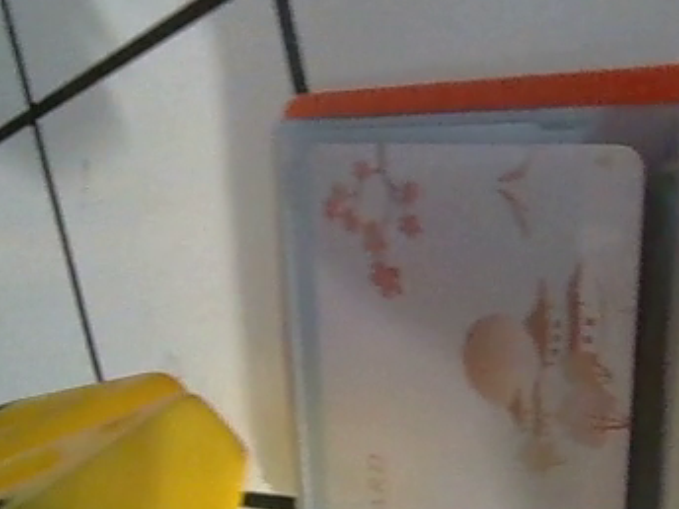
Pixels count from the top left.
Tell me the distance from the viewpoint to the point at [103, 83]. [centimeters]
18.5 centimeters
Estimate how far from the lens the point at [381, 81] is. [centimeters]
12.7 centimeters
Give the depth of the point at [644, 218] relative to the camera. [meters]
0.092 meters
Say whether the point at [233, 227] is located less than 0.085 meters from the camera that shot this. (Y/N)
N
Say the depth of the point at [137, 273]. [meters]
0.190 meters
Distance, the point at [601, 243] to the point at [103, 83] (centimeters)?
12.9 centimeters
